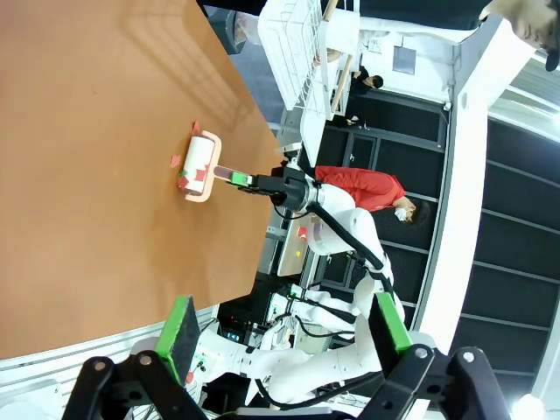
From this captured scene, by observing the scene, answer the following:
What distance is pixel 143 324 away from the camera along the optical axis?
0.538 m

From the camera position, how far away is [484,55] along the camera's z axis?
241.4cm

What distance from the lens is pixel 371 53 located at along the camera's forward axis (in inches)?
136.04

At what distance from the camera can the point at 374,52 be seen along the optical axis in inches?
132.47

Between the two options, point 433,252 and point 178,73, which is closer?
point 178,73

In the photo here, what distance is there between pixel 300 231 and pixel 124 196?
177.7cm

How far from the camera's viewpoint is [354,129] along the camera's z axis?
3.864 meters

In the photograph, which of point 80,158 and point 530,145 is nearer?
point 80,158

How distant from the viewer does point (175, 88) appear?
486mm

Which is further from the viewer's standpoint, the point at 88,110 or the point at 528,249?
the point at 528,249

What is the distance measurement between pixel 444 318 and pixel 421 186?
1.583 metres

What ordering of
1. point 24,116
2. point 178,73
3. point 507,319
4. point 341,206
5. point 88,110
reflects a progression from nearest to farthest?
point 24,116 → point 88,110 → point 178,73 → point 341,206 → point 507,319

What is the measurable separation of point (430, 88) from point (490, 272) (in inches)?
95.83

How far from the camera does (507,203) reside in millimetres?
3239

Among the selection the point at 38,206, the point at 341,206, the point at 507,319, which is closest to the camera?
the point at 38,206

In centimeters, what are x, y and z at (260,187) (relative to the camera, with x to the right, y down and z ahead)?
(-3.8, -5.3, 61.8)

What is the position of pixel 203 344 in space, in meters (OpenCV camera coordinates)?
(-0.257, 0.437, 0.990)

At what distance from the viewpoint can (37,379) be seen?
1.156 ft

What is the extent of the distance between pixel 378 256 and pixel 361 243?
4.9 cm

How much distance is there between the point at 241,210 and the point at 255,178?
331 mm

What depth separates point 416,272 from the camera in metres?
3.478

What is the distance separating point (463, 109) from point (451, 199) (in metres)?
1.150

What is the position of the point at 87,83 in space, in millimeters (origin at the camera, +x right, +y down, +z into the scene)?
(-228, -155, 305)
